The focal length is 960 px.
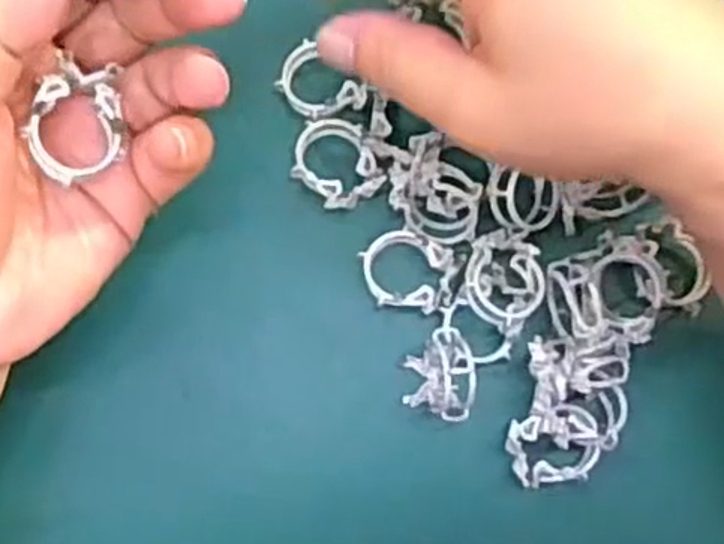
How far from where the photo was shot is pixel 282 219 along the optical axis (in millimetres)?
321

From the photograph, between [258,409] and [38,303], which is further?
[258,409]

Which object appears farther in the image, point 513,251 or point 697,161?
point 513,251

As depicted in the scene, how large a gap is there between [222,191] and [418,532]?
0.130 metres

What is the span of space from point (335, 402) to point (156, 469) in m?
0.063

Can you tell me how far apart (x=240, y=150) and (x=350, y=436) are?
0.102 meters

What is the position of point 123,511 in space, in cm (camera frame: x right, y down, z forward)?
(-7.8, 7.9, 30.8)

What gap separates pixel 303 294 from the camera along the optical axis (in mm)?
318

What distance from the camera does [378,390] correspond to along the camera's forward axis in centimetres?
31.3

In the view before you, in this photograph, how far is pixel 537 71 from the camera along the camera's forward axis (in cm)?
22.8

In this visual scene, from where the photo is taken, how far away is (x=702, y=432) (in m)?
0.314

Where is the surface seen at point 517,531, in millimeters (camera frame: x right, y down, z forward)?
(51, 84, 307)

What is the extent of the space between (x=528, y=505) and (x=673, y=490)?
4.8 centimetres

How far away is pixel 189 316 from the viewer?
1.038 ft

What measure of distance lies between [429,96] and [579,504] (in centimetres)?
14.6

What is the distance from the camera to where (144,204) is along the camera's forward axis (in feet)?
0.884

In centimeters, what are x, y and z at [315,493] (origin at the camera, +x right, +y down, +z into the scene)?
(-1.5, 7.3, 31.1)

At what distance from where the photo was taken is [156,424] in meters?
0.313

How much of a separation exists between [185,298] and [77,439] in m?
0.058

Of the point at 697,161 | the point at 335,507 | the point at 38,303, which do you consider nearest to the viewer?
the point at 697,161

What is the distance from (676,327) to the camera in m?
0.318

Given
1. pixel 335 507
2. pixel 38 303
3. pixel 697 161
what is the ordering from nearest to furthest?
pixel 697 161 → pixel 38 303 → pixel 335 507

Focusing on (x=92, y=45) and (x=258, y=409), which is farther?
(x=258, y=409)
